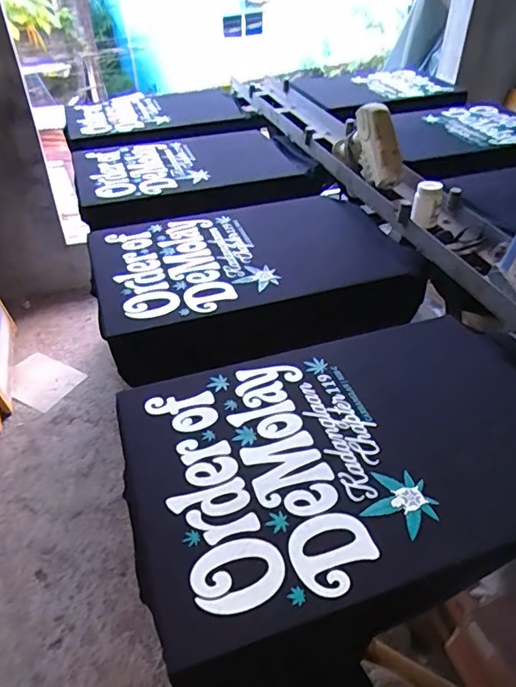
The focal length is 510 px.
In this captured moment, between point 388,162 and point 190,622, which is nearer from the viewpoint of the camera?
point 190,622

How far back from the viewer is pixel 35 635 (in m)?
1.343

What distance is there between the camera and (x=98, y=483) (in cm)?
171.1

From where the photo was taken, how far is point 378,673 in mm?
928

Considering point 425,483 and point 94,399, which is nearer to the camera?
point 425,483

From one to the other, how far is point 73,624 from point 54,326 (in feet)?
4.572

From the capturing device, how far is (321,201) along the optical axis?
1338 mm

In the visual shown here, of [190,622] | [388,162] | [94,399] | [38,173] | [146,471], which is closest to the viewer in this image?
[190,622]

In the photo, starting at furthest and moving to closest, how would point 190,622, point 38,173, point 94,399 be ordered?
point 38,173 > point 94,399 > point 190,622

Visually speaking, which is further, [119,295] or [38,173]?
[38,173]

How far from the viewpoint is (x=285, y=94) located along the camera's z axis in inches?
91.01

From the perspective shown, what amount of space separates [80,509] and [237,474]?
115.8 centimetres

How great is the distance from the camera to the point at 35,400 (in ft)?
6.555

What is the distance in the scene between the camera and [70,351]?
2227 millimetres

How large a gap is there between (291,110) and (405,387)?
1778 mm

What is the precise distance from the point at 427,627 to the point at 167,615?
96.3 centimetres

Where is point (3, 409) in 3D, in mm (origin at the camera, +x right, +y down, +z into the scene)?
(-956, 249, 1908)

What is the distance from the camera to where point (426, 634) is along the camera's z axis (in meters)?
1.243

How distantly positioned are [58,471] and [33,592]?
41.7 centimetres

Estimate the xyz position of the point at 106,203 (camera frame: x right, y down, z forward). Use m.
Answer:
(-0.414, -0.384, 1.390)

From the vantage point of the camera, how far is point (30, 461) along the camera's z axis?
5.872 ft

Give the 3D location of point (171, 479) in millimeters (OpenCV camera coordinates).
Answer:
(-114, 180, 673)

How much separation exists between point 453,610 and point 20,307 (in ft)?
7.413
